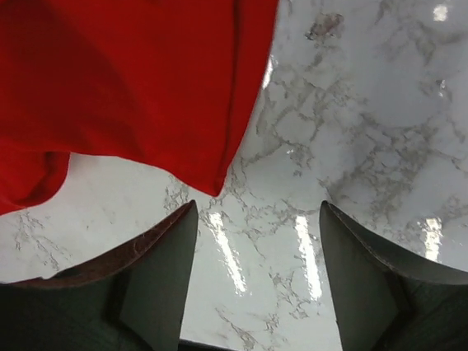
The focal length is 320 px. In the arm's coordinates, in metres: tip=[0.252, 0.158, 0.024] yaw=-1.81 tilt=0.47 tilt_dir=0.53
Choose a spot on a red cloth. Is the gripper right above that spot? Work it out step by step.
Red cloth: at (124, 67)
Where the gripper would land: (268, 193)
Offset right in the picture: about -0.062 m
Offset up in the picture: about 0.060 m
Picture right, in the arm's axes = (cos(yaw), sin(yaw)) = (cos(-1.81), sin(-1.81)) = (-0.237, -0.972)
Picture up, in the arm's axes = (-sin(yaw), cos(yaw)) = (0.972, -0.237)
Move = offset right * picture right + offset up * picture up = -0.062 * (-0.237, -0.972) + 0.060 * (0.972, -0.237) = (0.073, 0.046) m
New position = tip + move = (0.252, 0.158) + (0.073, 0.046) = (0.325, 0.204) m
Length of the move = sqrt(0.073^2 + 0.046^2) = 0.086 m
Lined up (within 0.02 m)? 0.086 >= 0.02, so no
